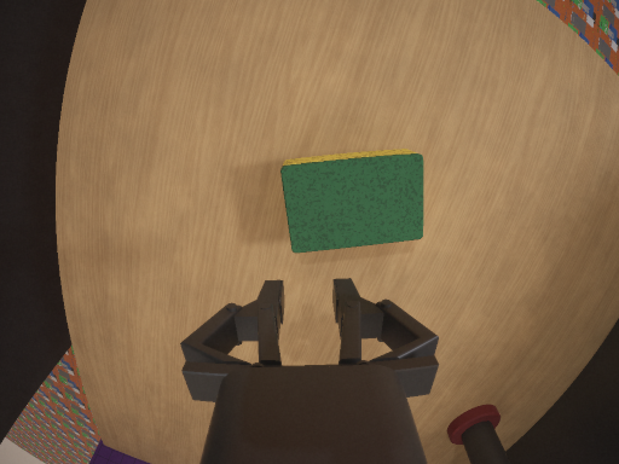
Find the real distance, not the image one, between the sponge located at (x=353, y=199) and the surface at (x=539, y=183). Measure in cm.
20.2
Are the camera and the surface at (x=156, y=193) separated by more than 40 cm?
nope
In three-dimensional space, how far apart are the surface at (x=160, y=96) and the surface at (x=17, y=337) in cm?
59.7
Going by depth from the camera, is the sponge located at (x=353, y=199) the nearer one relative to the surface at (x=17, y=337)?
yep
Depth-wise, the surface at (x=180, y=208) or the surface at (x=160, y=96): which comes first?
surface at (x=160, y=96)
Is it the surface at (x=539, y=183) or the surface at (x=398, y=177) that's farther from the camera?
surface at (x=539, y=183)
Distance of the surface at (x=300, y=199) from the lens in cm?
21.9
